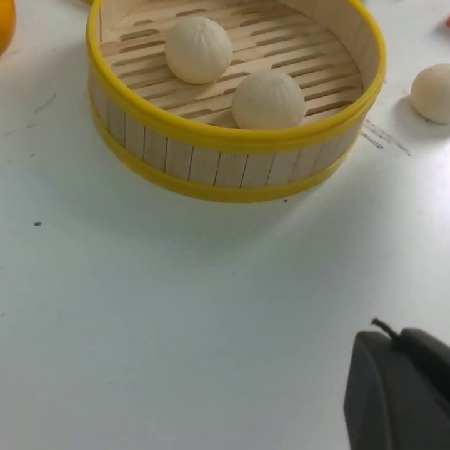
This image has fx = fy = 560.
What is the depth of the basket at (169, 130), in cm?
40.0
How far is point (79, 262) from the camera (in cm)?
37.3
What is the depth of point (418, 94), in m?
0.472
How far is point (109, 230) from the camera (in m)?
0.391
